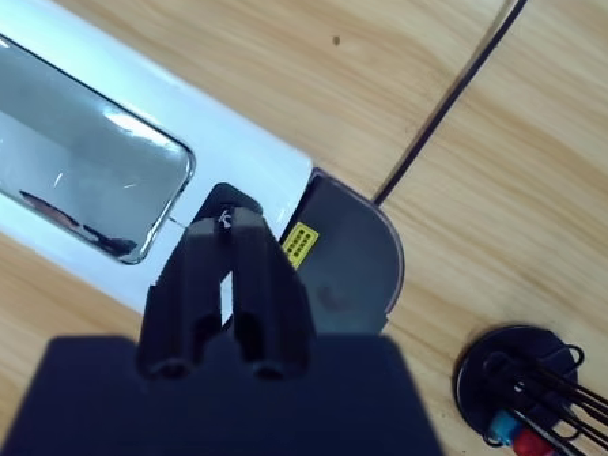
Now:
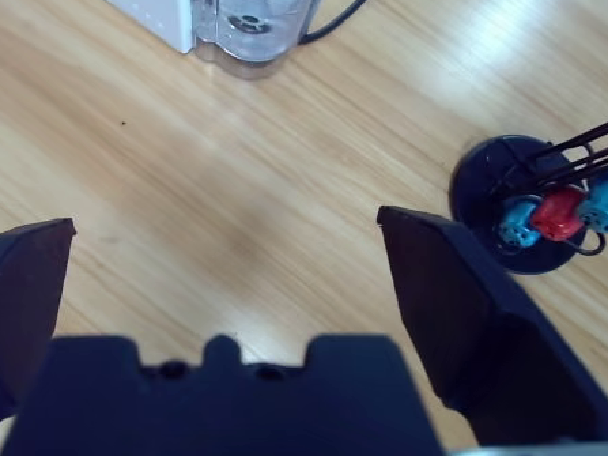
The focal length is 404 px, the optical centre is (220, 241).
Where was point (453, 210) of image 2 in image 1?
[454, 394]
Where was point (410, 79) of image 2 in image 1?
[418, 278]
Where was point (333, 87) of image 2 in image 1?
hidden
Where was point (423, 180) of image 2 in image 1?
[429, 369]
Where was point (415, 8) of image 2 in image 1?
[425, 205]
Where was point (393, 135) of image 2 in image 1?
[402, 332]
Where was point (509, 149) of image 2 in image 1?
[507, 343]
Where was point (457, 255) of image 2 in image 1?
on the gripper
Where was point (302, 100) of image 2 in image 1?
hidden
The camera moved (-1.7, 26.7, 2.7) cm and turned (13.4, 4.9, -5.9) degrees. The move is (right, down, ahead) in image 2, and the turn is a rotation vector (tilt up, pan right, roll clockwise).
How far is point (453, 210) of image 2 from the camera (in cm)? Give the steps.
In image 1: (454, 394)
Lens distortion: small
With the camera's turn undone = (454, 394) rotated by (-13.4, -4.9, 5.9) degrees = (414, 529)
Shift in y = 529 - 210 = 319 px
Pixels from centre = 529 - 241 = 288 px
Depth = (focal length × move down - pixels from centre × move ahead) / shift = (404 × 26.7 - 288 × 2.7) / 319 = (10786.8 - 777.6) / 319 = 10009.2 / 319 = 31.4 cm
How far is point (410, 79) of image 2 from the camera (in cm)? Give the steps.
In image 1: (418, 278)
Lens distortion: small
With the camera's turn undone = (418, 278) rotated by (-13.4, -4.9, 5.9) degrees = (377, 393)
Shift in y = 393 - 79 = 314 px
Pixels from centre = 393 - 241 = 152 px
Depth = (focal length × move down - pixels from centre × move ahead) / shift = (404 × 26.7 - 152 × 2.7) / 314 = (10786.8 - 410.4) / 314 = 10376.4 / 314 = 33.0 cm
